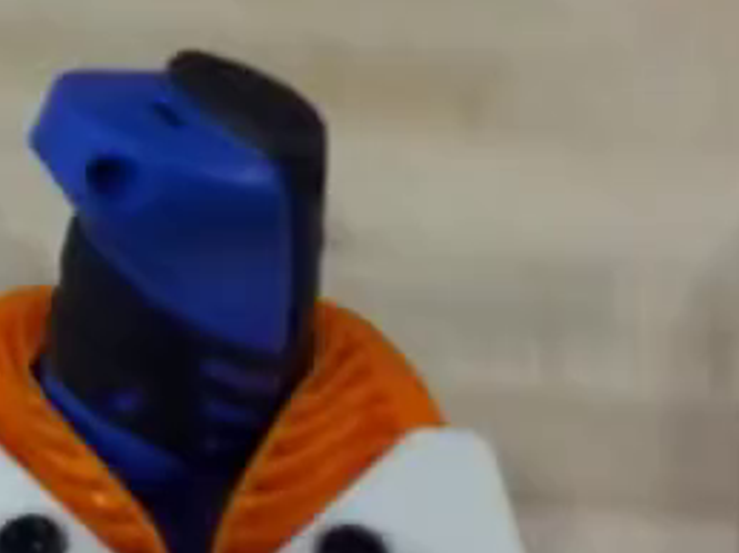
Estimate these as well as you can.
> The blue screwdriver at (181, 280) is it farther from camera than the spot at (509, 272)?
nope
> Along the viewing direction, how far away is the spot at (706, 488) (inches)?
17.5in or so.
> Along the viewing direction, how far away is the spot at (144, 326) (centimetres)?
I'd estimate 16.3cm.
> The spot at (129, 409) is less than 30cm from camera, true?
yep
